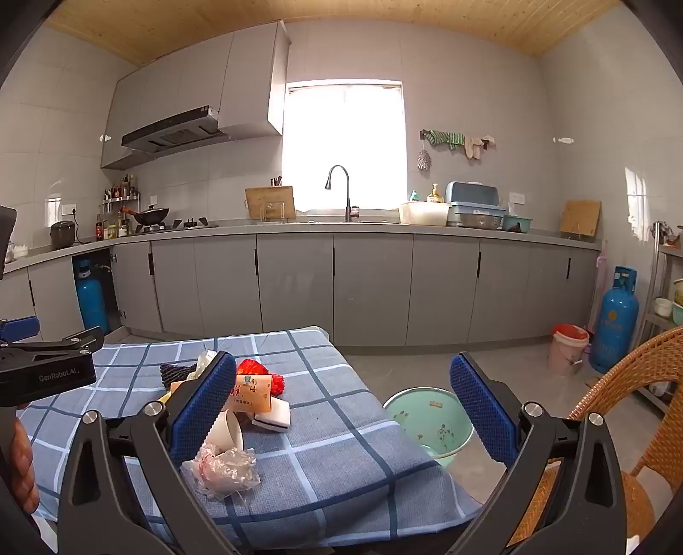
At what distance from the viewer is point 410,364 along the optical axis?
1.437 meters

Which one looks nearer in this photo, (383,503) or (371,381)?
(383,503)

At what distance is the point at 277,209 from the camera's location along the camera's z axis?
5.756 feet

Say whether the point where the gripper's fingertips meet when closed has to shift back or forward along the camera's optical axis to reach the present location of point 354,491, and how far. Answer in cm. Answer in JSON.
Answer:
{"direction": "forward", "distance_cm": 12.6}

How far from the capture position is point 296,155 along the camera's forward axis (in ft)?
5.905

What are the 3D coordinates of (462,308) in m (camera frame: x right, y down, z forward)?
(0.711, 0.163, 1.436)

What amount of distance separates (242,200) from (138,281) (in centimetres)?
101.2

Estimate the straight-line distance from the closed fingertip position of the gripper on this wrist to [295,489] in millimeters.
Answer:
266

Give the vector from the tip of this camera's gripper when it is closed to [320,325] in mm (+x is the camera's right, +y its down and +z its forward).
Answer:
(-121, 216, 1360)

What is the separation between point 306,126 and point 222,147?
0.708 m

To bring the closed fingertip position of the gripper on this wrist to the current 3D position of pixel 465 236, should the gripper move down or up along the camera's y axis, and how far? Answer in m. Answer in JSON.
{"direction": "up", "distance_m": 0.283}

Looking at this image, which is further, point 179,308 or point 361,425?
point 179,308

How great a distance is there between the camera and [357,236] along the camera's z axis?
136.5 cm

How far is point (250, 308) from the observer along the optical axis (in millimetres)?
1483

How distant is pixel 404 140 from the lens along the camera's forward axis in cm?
174.1

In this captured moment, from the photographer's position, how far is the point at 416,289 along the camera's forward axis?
55.87 inches

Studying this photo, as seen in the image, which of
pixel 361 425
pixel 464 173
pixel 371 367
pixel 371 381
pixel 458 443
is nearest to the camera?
pixel 361 425

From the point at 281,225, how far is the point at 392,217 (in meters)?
0.872

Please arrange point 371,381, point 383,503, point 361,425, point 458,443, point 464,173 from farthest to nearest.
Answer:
point 464,173, point 371,381, point 458,443, point 361,425, point 383,503

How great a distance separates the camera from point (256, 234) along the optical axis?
138.0cm

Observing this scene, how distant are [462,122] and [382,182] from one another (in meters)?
0.870

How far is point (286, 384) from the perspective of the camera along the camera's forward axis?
1.622 feet

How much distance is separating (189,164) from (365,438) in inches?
92.36

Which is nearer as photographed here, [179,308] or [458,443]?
[458,443]

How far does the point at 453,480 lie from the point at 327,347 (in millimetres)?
447

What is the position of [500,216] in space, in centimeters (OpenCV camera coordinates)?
(97.4, -39.6, 137.4)

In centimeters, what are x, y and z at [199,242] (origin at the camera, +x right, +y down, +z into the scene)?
(-85.0, -22.8, 140.2)
